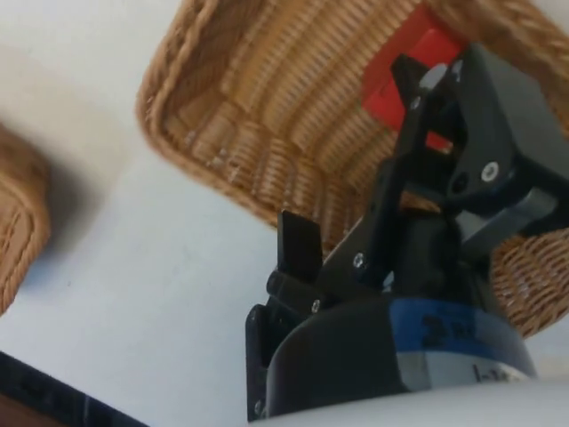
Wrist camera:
What depth does the camera see the spot at pixel (5, 237) at? In cm, please. 47.5 cm.
From the camera's point of view, is the spot at pixel (184, 342) or the spot at pixel (188, 44) farther away? The spot at pixel (184, 342), I'd say.
How far off is the cube located at (383, 92) from whoever took this picture? In cm, please. It's about 27.0 cm away.
Between the spot at pixel (127, 21) and the spot at pixel (504, 42), which is nearer the lens? Pretty sure it's the spot at pixel (504, 42).
Distance of the cube located at (383, 92) relative to the spot at pixel (5, 237)? In cm, please. Estimated: 36.6 cm.
What's the camera's distance to the spot at pixel (136, 379)? In cm, please. Estimated at 61.7 cm.
